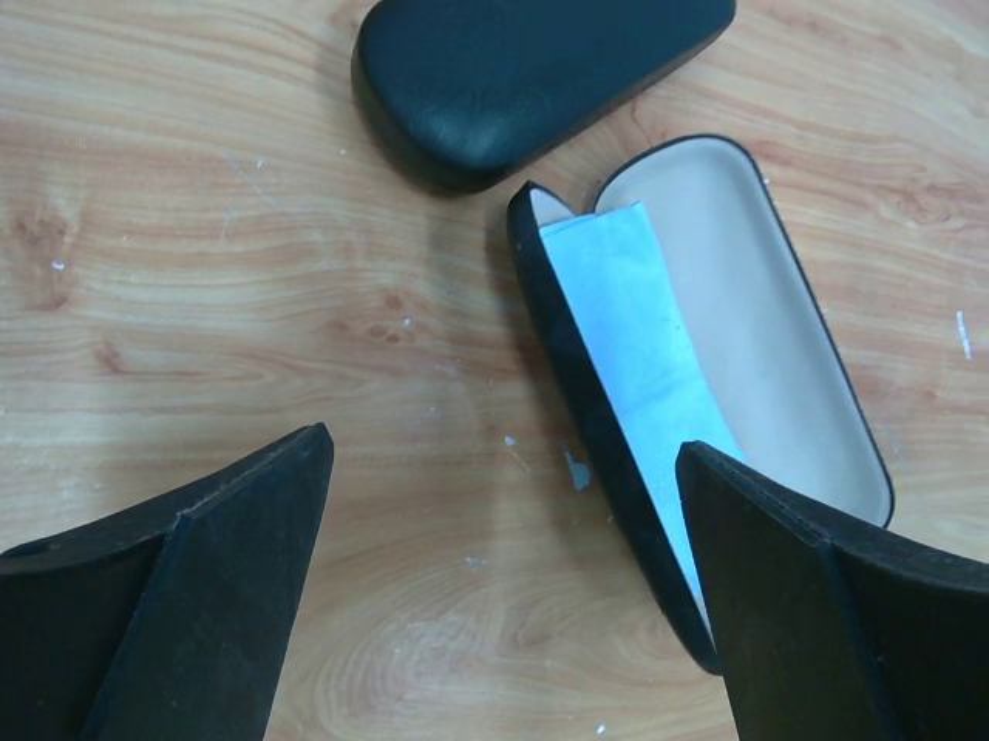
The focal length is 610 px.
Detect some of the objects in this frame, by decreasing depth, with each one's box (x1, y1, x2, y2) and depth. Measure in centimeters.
- blue cloth: [541, 204, 742, 621], 20.3 cm
- closed black glasses case: [352, 0, 736, 191], 17.3 cm

